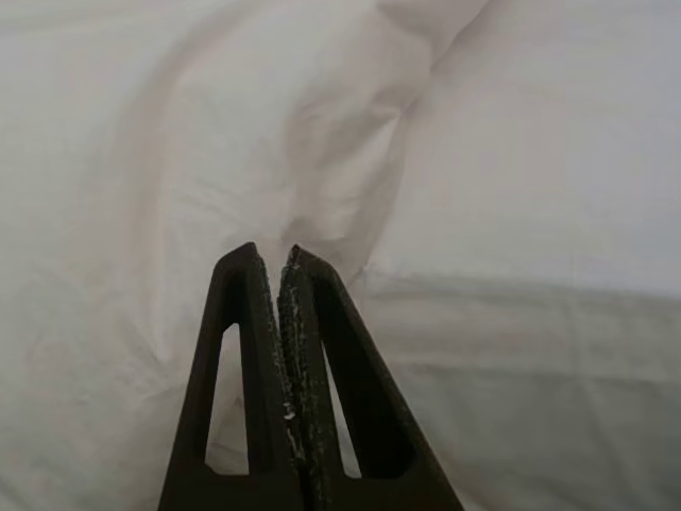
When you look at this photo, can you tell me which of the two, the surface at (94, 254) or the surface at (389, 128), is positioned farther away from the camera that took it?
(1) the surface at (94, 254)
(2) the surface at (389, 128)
(2) the surface at (389, 128)
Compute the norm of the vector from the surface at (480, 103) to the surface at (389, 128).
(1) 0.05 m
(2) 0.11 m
(2) 0.11 m
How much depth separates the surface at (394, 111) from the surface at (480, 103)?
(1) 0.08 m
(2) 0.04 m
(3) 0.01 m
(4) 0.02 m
(1) 0.08 m
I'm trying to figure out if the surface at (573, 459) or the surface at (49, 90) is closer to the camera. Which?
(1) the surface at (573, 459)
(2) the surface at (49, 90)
(2) the surface at (49, 90)
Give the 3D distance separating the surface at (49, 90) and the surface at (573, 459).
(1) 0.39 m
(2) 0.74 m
(1) 0.39 m
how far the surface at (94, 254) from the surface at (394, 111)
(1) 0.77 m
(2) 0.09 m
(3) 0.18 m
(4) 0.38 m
(3) 0.18 m
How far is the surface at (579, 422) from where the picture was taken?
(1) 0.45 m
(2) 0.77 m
(1) 0.45 m
